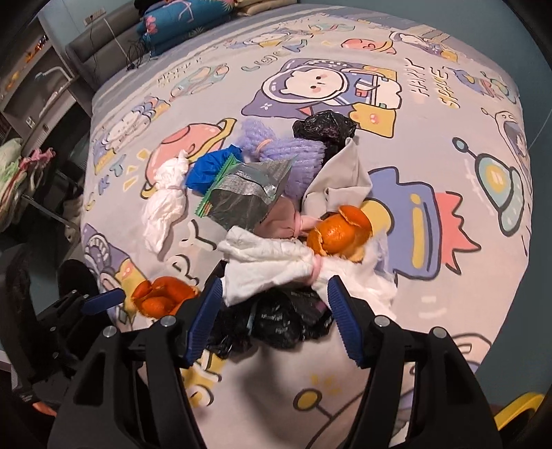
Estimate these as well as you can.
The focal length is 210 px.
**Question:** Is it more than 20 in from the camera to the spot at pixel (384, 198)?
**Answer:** no

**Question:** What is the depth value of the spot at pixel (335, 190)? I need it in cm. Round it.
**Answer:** 19 cm

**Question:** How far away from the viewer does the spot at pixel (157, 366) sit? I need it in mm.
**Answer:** 50 mm

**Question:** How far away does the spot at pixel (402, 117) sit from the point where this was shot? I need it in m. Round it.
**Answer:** 0.25 m

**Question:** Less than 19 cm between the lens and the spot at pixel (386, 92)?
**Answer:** no

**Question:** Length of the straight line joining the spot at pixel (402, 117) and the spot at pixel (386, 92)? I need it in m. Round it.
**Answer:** 0.08 m

